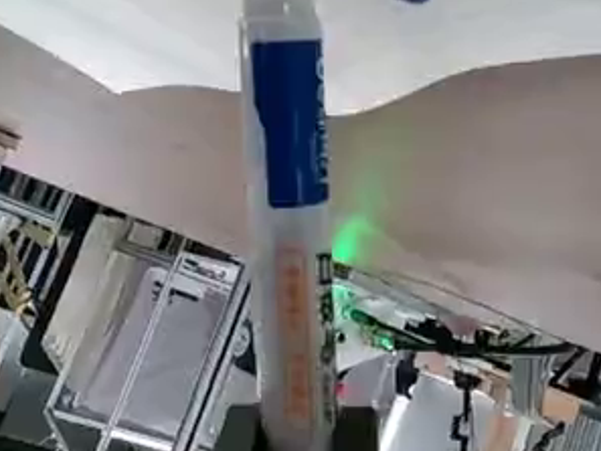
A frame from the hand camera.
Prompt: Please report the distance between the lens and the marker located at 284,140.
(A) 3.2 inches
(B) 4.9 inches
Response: B

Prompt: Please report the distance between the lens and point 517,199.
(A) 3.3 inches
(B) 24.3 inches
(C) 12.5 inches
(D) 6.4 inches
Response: C

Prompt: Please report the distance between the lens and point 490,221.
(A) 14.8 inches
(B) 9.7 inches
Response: A

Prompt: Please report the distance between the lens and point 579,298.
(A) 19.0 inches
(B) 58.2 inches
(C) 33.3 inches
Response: A

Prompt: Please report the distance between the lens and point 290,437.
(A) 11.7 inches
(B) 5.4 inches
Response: B

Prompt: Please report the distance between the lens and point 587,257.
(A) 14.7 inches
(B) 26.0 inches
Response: A

